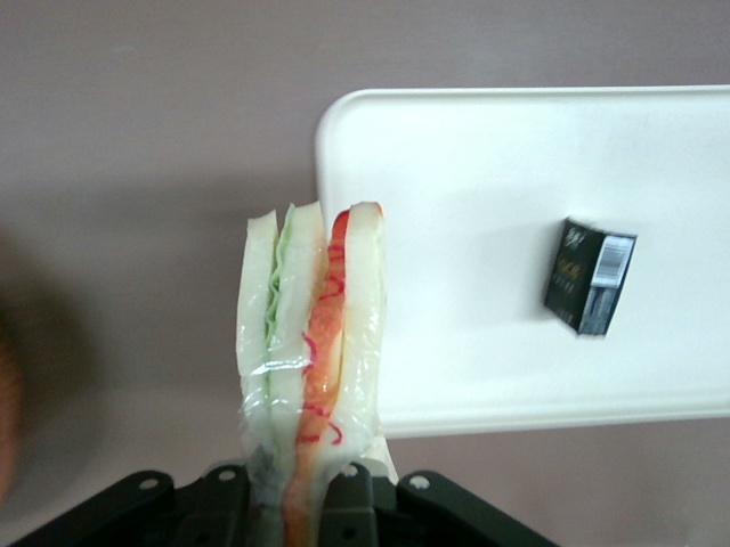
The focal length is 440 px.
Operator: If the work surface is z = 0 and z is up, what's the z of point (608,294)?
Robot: roughly 6.0cm
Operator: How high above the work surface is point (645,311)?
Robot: roughly 0.0cm
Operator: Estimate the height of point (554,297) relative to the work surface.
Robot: roughly 2.2cm
